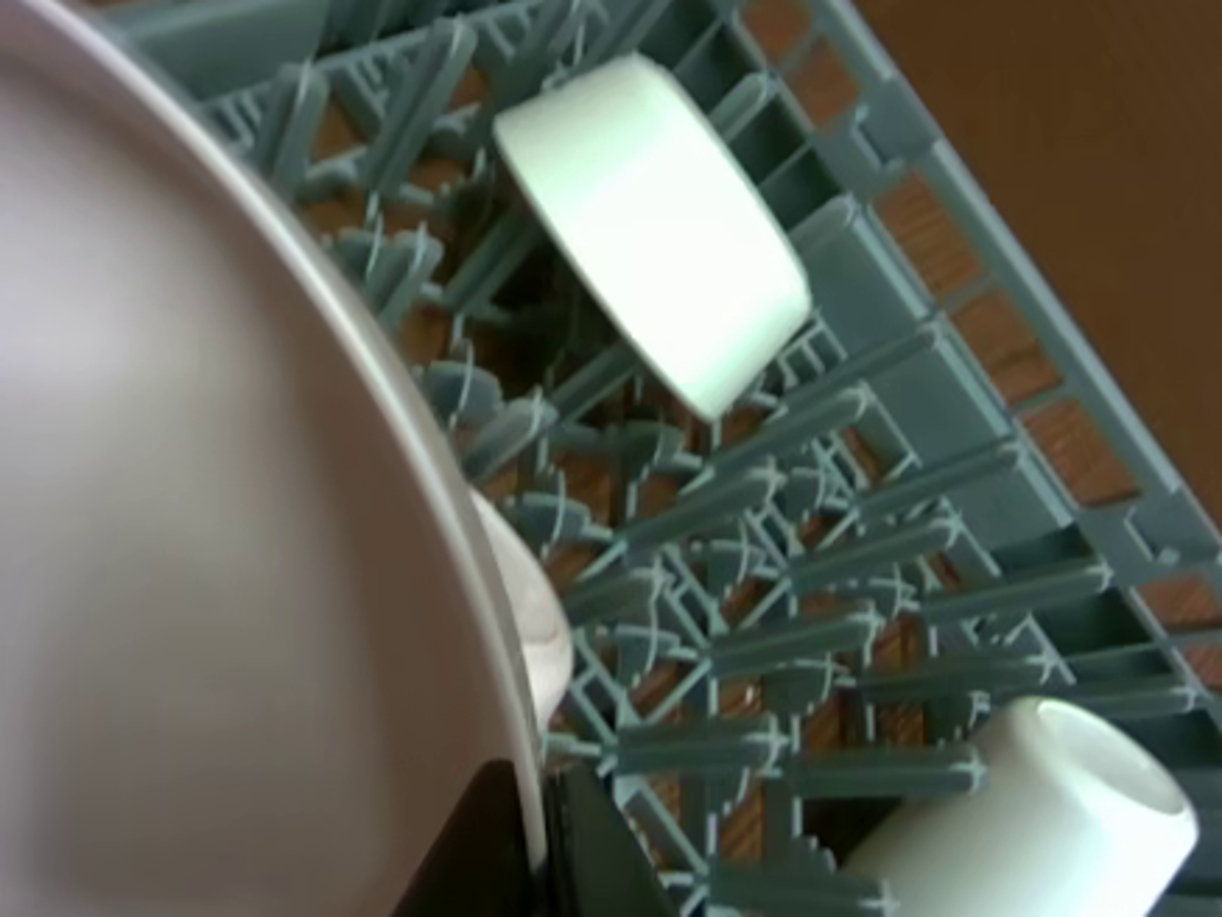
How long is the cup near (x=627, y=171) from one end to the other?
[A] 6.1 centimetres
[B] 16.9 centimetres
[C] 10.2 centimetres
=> [C]
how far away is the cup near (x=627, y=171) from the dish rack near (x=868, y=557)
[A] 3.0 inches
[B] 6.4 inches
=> [B]
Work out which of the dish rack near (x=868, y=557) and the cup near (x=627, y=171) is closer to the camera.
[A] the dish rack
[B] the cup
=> [B]
